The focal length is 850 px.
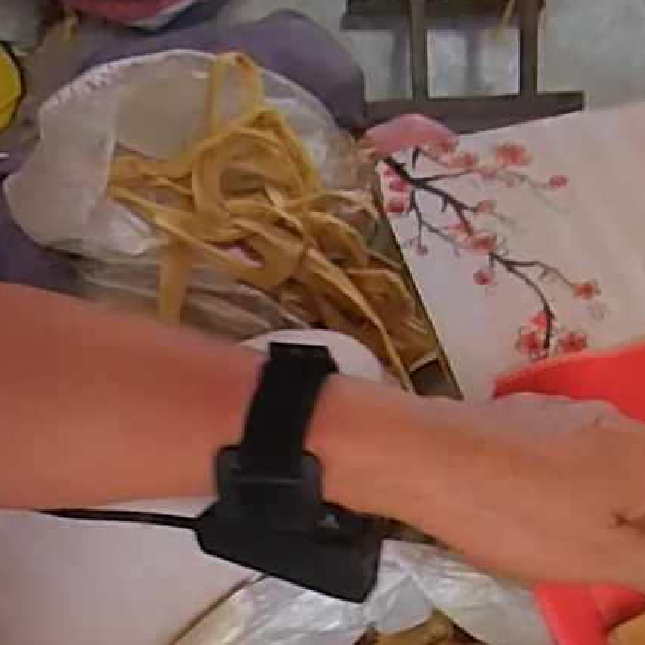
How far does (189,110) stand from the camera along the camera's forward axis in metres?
0.86

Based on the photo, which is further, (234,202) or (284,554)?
(234,202)

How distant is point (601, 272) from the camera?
0.44 metres

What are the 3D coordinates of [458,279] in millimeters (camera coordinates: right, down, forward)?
(70, -22, 439)

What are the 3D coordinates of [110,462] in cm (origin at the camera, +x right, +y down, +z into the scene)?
(-7.0, 4.7, 28.4)

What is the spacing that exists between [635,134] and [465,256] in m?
0.15

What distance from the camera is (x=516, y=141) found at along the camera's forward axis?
49.3 centimetres

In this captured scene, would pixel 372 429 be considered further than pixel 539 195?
No

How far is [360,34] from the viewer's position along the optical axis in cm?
136.2

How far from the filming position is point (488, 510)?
0.885ft

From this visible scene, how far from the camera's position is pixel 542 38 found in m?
1.29

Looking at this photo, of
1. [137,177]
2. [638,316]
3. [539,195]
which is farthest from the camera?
[137,177]

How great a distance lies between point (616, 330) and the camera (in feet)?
1.37

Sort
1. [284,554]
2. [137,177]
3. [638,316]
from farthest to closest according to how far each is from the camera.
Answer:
[137,177], [638,316], [284,554]

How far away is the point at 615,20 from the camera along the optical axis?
141.0 centimetres

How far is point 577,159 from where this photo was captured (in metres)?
0.49

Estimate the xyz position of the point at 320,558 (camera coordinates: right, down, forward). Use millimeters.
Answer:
(0, 88, 317)

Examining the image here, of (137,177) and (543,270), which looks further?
(137,177)

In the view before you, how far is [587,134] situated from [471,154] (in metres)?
0.07

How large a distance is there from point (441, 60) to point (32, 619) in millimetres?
1109

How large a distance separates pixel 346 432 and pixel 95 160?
498mm

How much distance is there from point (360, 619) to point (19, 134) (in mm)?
962

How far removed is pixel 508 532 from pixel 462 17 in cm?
122.4
